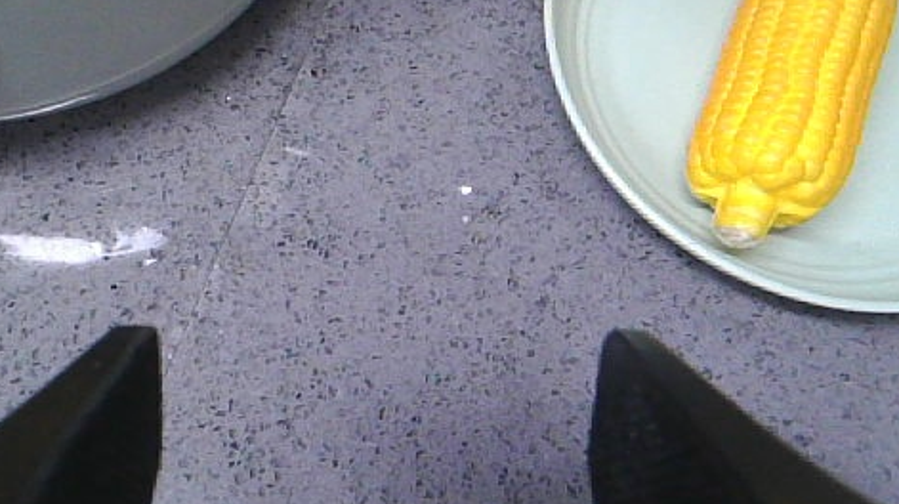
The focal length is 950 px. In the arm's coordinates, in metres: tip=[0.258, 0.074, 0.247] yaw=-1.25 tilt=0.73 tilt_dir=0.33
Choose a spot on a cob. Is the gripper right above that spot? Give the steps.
Cob: at (781, 119)
Where the gripper would land: (376, 473)
Offset right in the image ≈ 0.123 m
Offset up in the image ≈ 0.103 m
Image right, in the arm's axes = (cos(yaw), sin(yaw)) = (cos(-1.25), sin(-1.25)) = (0.315, -0.949)
Image up, in the arm's axes = (-sin(yaw), cos(yaw)) = (0.949, 0.315)
Move = offset right × image right + offset up × image up = 0.123 × (0.315, -0.949) + 0.103 × (0.949, 0.315) = (0.136, -0.084) m
Goal = tip + move = (0.258, 0.074) + (0.136, -0.084) = (0.394, -0.010) m
Length of the move = √(0.136² + (-0.084)²) = 0.160 m
Lined up (within 0.02 m)? 0.160 ≥ 0.02, so no
